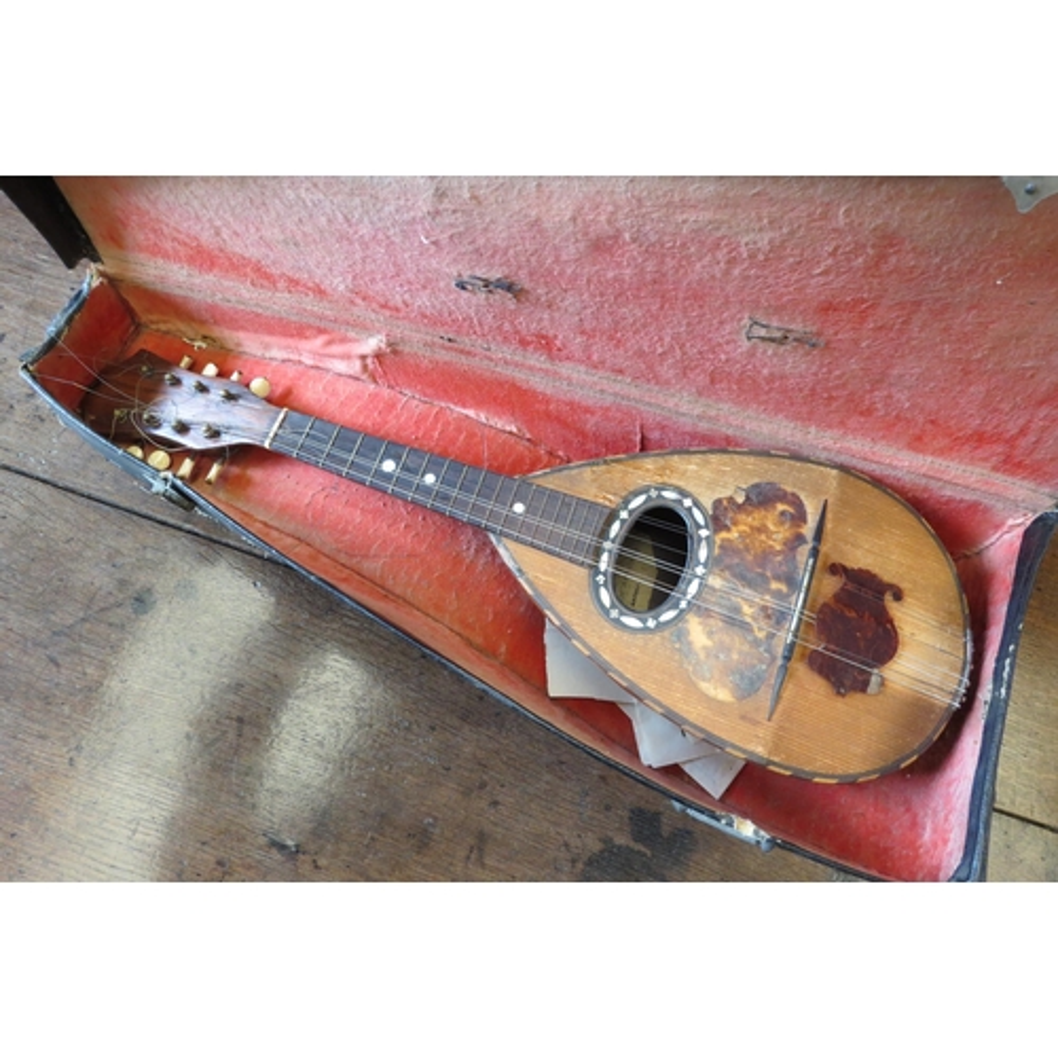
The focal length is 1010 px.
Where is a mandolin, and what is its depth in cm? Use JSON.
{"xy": [667, 568], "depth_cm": 63.5}
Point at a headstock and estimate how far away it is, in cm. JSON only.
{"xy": [176, 407], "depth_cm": 67.5}
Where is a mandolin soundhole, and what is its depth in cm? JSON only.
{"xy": [652, 559], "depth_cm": 63.7}
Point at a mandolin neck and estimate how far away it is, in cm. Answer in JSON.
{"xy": [447, 487], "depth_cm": 64.6}
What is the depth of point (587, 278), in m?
0.595
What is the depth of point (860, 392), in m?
0.595
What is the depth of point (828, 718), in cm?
60.7
